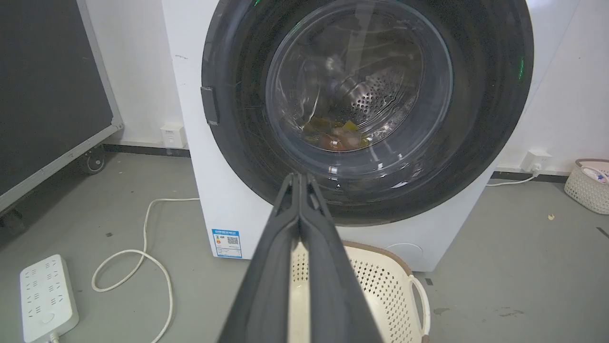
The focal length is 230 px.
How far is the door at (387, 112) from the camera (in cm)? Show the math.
Real size ≈ 49.0 cm
Edges: (205, 112), (521, 112)
Size in pixels = 521 - 205 = 316 px
Depth = focal length · real size / size in pixels = 230 · 49.0 / 316 = 35.7 cm
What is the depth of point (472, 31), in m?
0.31
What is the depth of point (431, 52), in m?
0.36
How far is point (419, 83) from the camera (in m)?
0.40
